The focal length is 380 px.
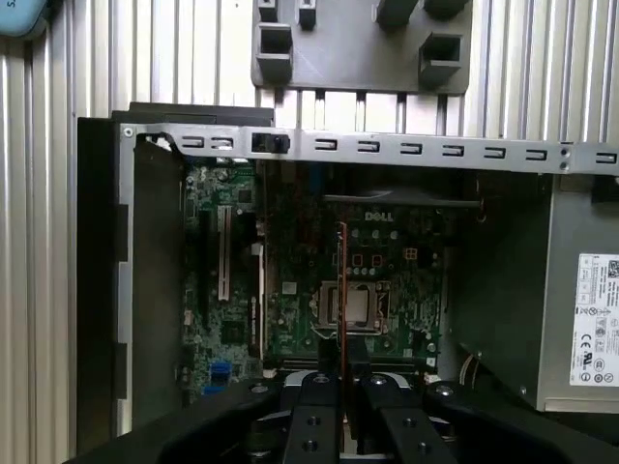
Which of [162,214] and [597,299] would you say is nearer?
[597,299]

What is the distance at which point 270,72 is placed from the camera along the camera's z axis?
13.58 inches

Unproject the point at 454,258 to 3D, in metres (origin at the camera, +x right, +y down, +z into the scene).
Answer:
(0.137, 0.021, 0.363)

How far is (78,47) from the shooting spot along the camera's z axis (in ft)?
1.165

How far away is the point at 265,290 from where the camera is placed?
29.3cm

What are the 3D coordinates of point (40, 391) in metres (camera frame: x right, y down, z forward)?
(-0.266, 0.154, 0.372)

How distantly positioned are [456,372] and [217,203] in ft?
0.939

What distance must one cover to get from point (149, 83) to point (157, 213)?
14.0cm

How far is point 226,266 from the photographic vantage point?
34.7 cm

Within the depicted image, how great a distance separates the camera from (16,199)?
1.190 feet

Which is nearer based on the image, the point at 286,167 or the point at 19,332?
the point at 286,167

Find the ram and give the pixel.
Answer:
(343, 280)

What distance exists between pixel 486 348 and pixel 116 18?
1.421 ft

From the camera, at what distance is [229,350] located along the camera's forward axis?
366 mm

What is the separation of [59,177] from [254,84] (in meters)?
0.207

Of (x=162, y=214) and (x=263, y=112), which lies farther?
(x=162, y=214)

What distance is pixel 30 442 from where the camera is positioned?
14.74 inches

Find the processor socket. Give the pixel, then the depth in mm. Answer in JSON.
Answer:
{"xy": [357, 304], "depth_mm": 359}

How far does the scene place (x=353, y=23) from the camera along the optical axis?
351 mm
